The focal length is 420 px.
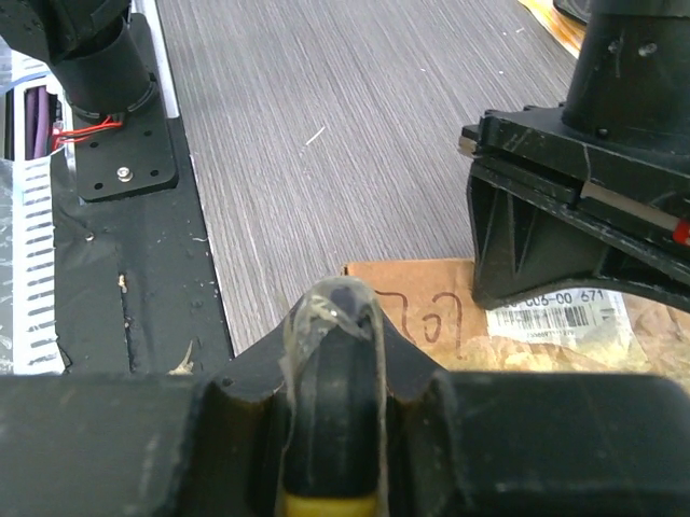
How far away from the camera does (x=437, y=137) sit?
0.350 m

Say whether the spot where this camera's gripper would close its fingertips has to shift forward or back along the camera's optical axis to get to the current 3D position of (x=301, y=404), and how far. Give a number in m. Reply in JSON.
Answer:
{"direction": "back", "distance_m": 0.084}

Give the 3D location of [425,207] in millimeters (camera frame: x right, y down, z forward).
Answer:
(59, -38, 320)

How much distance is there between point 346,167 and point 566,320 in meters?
0.192

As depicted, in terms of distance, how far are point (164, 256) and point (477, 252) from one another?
20.9 centimetres

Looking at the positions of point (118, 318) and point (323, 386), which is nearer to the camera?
point (323, 386)

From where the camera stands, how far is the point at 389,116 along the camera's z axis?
358 millimetres

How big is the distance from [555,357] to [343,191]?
18.6cm

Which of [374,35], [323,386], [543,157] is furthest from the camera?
[374,35]

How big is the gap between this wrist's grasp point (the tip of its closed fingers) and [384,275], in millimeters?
74

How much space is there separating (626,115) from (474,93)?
279mm

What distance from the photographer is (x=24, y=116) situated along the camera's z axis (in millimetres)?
344

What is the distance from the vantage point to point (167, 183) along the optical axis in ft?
1.027

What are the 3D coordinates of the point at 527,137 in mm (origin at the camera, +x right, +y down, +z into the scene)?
(59, -39, 136)

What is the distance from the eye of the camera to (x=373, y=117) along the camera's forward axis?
0.357 meters

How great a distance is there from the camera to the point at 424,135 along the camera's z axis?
13.80 inches

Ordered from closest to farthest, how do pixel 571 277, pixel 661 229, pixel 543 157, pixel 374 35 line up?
pixel 661 229 → pixel 543 157 → pixel 571 277 → pixel 374 35

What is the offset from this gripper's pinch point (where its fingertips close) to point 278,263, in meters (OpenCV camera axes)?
(-0.045, -0.014, 0.146)

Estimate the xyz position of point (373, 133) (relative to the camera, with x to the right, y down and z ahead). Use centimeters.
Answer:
(2.2, -10.4, 35.0)

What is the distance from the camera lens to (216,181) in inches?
12.70

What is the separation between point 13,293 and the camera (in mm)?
275

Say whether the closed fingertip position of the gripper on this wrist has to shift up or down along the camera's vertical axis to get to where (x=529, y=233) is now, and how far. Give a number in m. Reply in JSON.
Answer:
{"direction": "up", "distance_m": 0.028}

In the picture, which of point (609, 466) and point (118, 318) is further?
point (118, 318)

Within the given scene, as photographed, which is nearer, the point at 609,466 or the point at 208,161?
the point at 609,466

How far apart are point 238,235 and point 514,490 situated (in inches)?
11.44

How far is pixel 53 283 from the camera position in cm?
27.9

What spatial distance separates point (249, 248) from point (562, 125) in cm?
21.7
